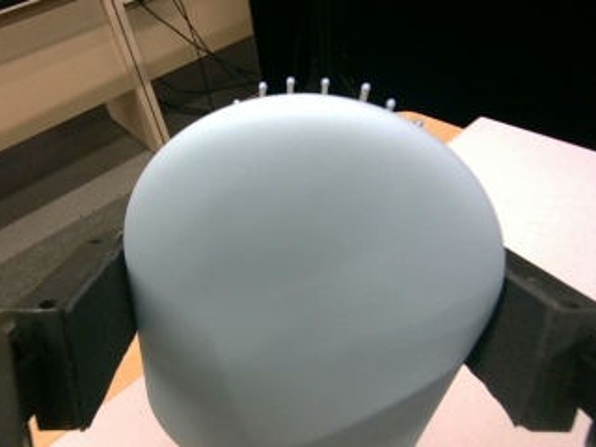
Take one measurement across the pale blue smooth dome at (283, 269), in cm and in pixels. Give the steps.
Real size: about 7.4 cm
Endpoints: (127, 269), (503, 269)
Size in the image = 503 - 127 = 376 px
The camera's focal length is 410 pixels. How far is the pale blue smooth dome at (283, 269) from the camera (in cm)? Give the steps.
Depth = focal length * real size / size in the image = 410 * 7.4 / 376 = 8.1 cm
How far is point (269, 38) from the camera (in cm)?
134.3
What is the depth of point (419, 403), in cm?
8.3
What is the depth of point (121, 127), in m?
2.016
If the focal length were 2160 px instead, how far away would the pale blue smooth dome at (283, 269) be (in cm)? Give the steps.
Depth = focal length * real size / size in the image = 2160 * 7.4 / 376 = 42.5 cm
